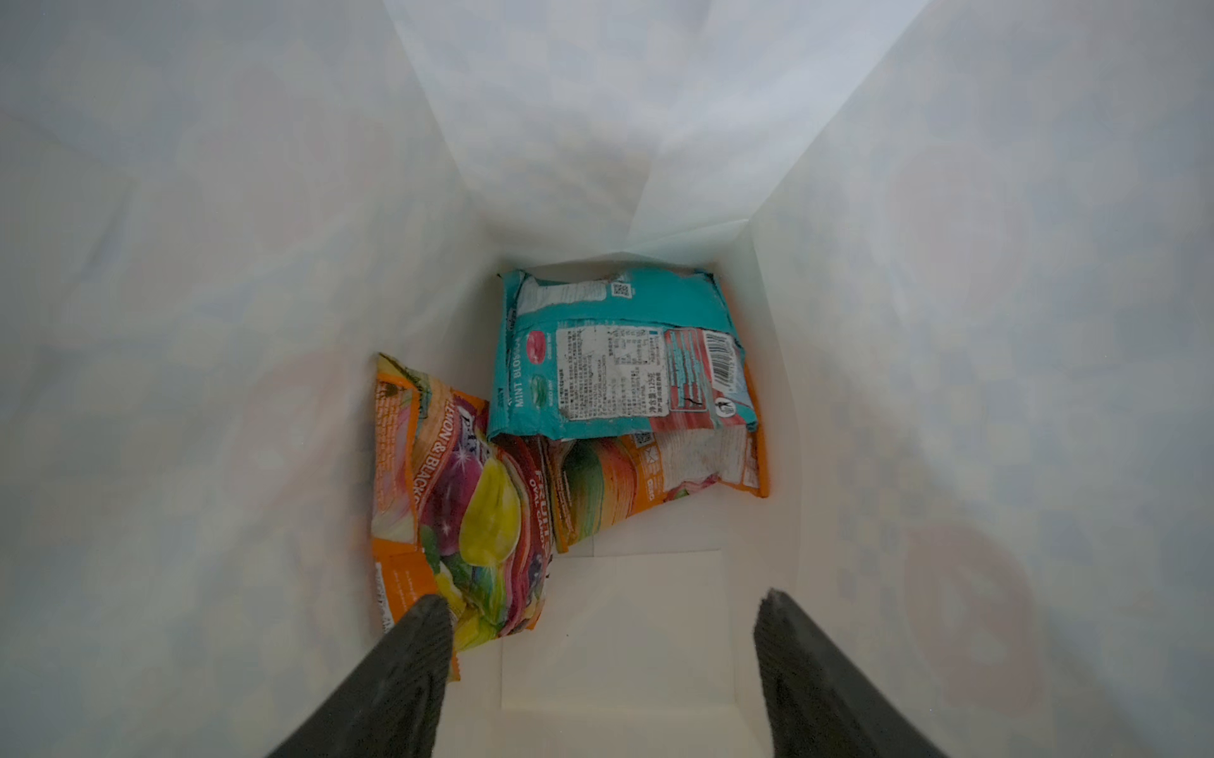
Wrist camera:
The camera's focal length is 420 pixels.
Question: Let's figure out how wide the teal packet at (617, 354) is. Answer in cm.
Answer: Around 9.0 cm

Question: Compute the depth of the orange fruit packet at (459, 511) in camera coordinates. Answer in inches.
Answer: Around 7.4 in

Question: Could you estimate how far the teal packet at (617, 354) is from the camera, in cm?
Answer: Around 22.6 cm

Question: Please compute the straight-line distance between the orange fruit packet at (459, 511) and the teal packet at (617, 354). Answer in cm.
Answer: Around 10.5 cm

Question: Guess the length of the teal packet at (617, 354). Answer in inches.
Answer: Around 5.4 in

